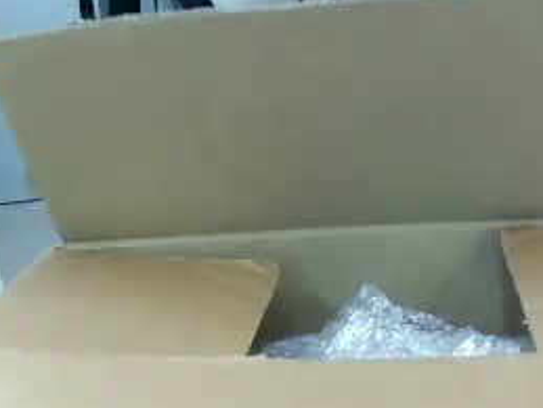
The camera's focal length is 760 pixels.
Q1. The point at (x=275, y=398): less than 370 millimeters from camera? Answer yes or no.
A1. yes

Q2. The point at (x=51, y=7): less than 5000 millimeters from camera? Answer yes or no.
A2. yes

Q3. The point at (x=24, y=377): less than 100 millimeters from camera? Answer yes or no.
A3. no

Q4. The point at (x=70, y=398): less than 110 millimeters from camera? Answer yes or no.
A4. no

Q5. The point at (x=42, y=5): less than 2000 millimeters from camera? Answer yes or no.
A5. no

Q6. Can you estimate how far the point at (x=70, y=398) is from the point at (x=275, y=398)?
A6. Estimated: 6.3 centimeters.

